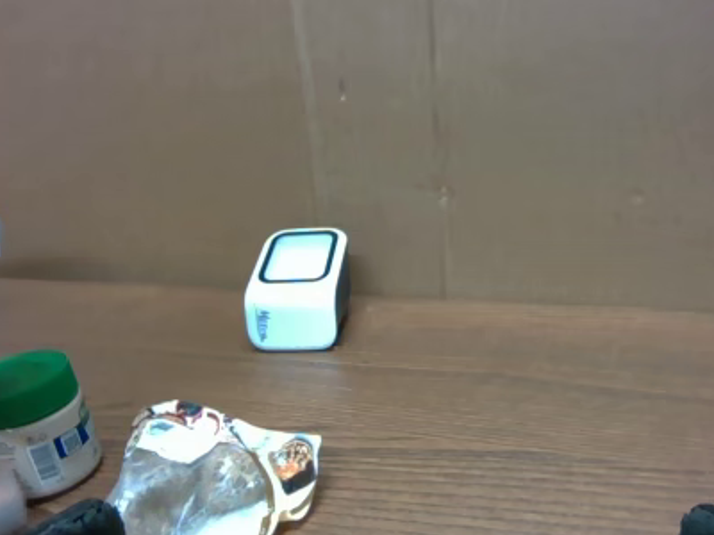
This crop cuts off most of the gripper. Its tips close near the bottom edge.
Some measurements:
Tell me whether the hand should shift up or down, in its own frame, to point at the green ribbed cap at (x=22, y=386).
It's down.

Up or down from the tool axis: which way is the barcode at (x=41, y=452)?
Move the gripper down.

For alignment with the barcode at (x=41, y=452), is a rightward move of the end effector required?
No

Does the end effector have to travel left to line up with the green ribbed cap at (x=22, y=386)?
Yes

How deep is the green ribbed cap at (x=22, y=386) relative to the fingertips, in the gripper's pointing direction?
0.244 meters.

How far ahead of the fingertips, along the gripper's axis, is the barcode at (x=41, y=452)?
Around 0.232 meters to go.

